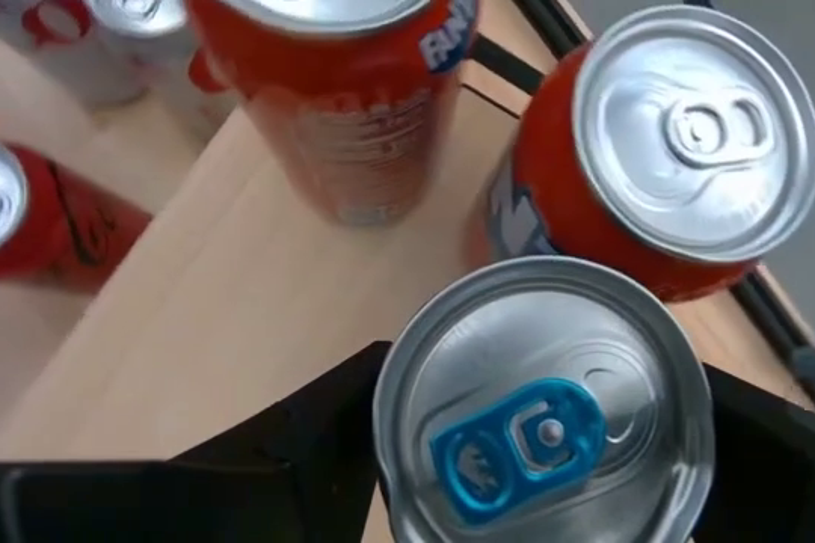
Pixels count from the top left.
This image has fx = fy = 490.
If this photo were rotated 90 degrees clockwise, would the silver can @ [544, 415] end up below or above the red can @ [71, 228]?
[A] above
[B] below
[B] below
Sliding the red can @ [71, 228] straight sideways out of the frame, which way is the longer trip, right or left?
[A] left
[B] right
[B] right
If a level laser beam moves upward across the image from its bottom, which of the silver can @ [544, 415] or the red can @ [71, 228] does it cross first?
[A] the red can
[B] the silver can
[B] the silver can
